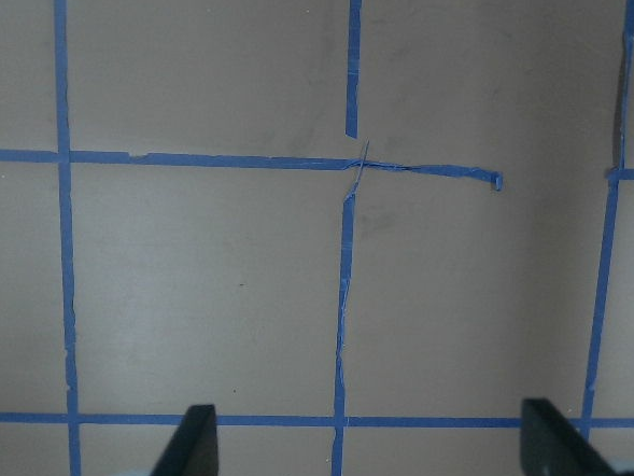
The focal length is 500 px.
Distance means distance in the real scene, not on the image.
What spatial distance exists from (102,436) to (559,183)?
47.5cm

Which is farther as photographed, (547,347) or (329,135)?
(547,347)

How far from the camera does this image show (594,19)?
41.7 cm

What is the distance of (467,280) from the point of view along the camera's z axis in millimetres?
451

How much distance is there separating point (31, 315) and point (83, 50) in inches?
9.23

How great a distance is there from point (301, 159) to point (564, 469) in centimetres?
34.5

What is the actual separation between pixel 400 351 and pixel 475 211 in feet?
0.473

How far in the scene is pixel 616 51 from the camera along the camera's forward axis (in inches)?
16.58

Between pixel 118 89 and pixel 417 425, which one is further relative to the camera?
pixel 417 425

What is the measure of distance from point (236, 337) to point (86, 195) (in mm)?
180

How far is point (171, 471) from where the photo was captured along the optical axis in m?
0.112

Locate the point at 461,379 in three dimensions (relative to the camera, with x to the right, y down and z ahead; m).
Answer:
(0.135, 0.132, 0.465)

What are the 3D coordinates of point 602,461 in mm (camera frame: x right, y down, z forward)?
(65, 51, 112)

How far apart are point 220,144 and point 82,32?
0.469ft

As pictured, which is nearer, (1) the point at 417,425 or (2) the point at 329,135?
(2) the point at 329,135

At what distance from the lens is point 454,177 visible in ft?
1.431

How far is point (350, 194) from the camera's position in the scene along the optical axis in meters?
0.437

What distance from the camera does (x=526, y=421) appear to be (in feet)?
0.459

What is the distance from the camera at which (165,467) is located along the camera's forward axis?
11.3 centimetres

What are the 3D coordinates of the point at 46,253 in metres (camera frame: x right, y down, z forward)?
(-0.236, 0.014, 0.441)

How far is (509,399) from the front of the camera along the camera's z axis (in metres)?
0.469
